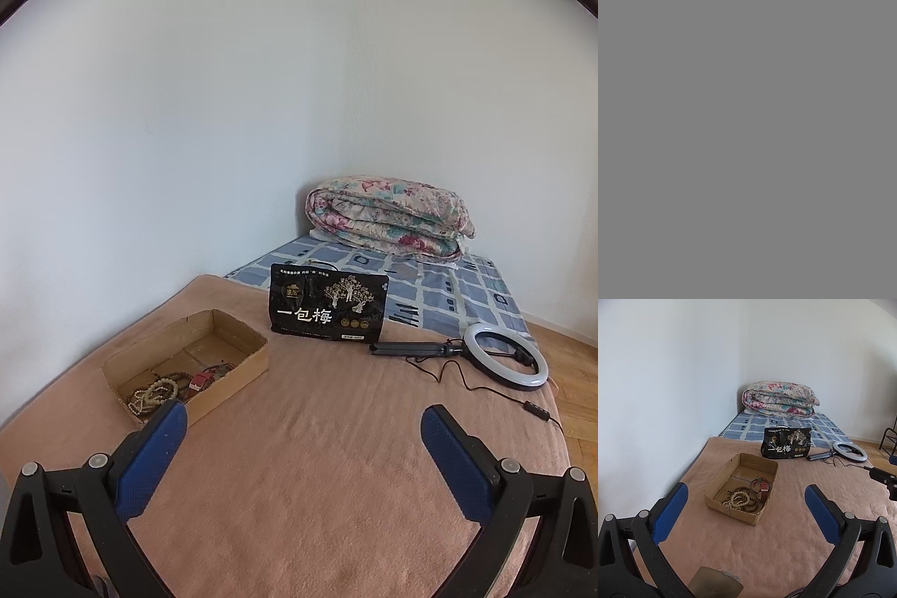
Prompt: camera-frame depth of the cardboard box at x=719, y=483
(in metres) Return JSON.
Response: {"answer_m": 0.456}

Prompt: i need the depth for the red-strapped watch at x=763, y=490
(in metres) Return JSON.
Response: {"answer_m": 0.402}

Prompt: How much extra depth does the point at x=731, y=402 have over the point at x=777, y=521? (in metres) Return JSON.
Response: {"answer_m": 0.740}

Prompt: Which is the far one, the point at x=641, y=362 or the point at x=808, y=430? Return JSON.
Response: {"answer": "point at x=808, y=430"}

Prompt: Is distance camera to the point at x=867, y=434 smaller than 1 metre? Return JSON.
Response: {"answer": false}

